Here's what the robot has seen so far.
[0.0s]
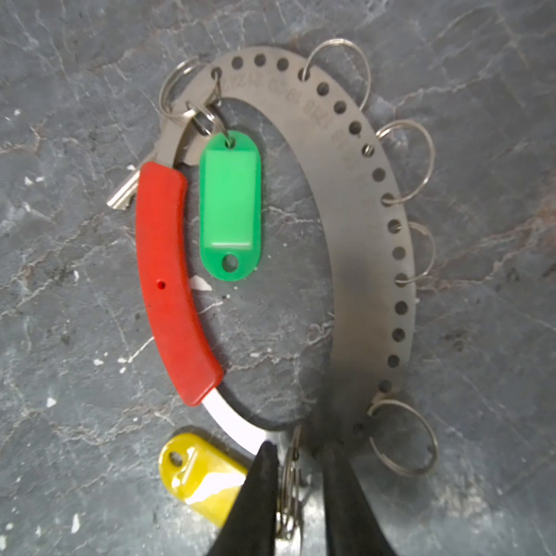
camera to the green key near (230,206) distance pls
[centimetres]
About 11.1 cm.
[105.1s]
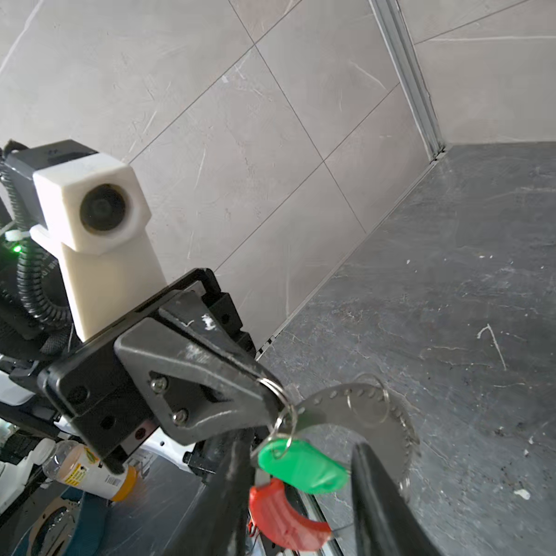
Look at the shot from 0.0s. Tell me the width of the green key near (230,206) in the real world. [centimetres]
About 2.2 cm.
